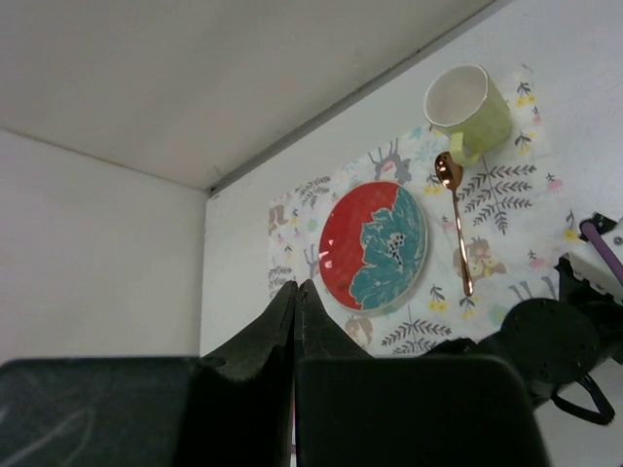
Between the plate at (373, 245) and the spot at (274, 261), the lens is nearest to the plate at (373, 245).
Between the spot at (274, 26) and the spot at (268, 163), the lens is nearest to the spot at (274, 26).
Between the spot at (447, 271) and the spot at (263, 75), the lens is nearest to the spot at (447, 271).
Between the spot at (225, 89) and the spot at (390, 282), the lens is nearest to the spot at (390, 282).
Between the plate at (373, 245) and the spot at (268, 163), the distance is 398 millimetres.
